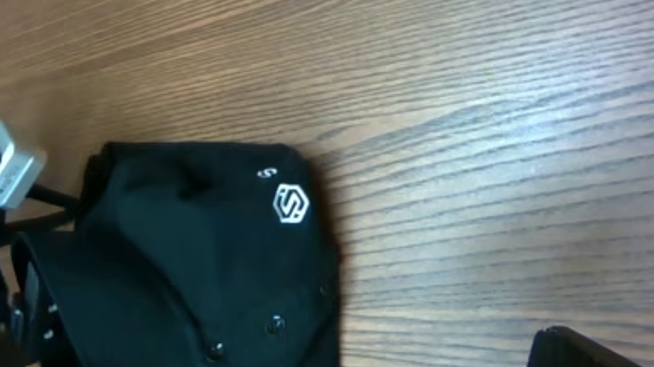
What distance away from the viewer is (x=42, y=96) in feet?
1.510

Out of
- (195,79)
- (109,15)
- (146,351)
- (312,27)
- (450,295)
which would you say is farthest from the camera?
(109,15)

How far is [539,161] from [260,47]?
198 mm

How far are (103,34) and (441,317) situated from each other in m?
0.343

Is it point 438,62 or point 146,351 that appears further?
point 438,62

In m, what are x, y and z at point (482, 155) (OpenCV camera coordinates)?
(0.091, -0.017, 0.333)

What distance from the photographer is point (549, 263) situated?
12.66 inches

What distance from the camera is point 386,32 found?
352mm

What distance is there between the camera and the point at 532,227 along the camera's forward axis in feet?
1.064

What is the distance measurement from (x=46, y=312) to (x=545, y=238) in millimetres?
290

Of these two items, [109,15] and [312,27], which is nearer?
[312,27]

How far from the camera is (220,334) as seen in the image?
12.48 inches

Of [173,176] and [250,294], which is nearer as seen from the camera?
[250,294]

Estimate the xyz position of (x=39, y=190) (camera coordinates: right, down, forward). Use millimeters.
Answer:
(-215, 5, 387)

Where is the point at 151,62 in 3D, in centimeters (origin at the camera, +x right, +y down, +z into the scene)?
(-14.0, -9.6, 41.8)

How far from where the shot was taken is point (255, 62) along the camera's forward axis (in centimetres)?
38.6

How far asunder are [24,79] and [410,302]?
15.28 inches

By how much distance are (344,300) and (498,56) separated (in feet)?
0.592

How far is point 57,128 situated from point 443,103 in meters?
0.327

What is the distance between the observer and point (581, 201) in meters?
0.315

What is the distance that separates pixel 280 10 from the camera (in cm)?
37.9

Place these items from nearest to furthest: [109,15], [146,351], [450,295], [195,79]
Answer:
[146,351] < [450,295] < [195,79] < [109,15]

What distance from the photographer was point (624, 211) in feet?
1.012
